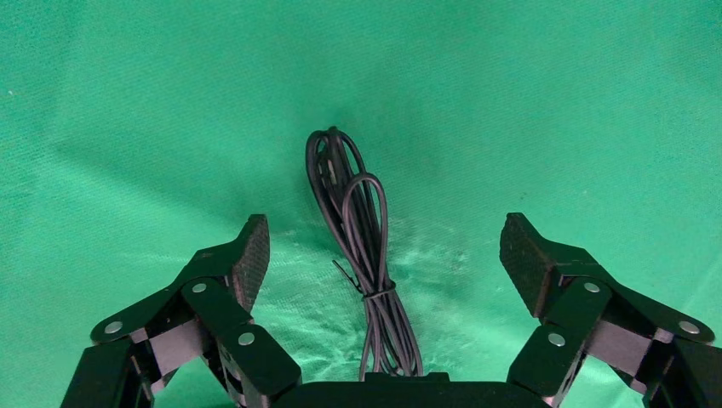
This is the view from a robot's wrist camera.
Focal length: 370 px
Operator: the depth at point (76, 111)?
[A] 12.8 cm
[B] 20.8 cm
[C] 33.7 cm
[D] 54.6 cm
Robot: [A]
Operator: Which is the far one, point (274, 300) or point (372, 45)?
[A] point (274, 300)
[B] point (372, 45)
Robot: [A]
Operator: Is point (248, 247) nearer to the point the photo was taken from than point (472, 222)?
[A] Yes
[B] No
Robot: [A]
